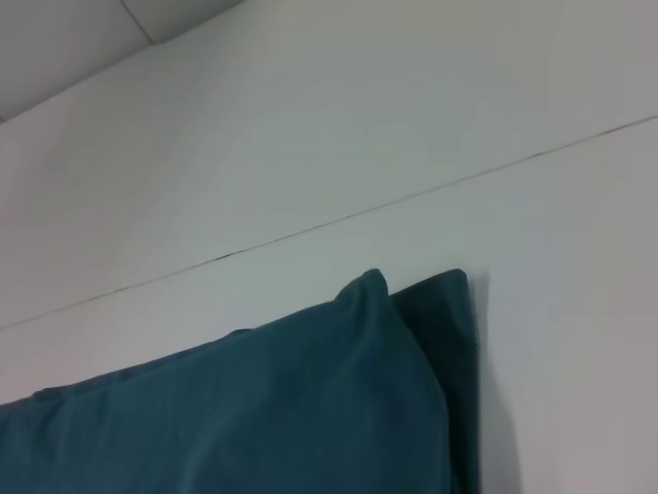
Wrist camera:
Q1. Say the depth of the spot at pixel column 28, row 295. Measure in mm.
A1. Approximately 632 millimetres.

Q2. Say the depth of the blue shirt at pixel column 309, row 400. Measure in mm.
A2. Approximately 323 millimetres.

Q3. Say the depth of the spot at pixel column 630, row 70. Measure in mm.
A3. Approximately 410 millimetres.

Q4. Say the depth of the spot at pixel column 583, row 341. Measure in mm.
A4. Approximately 297 millimetres.

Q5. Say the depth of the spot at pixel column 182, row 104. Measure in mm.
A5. Approximately 786 millimetres.

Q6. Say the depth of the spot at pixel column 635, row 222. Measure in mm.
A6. Approximately 328 millimetres.

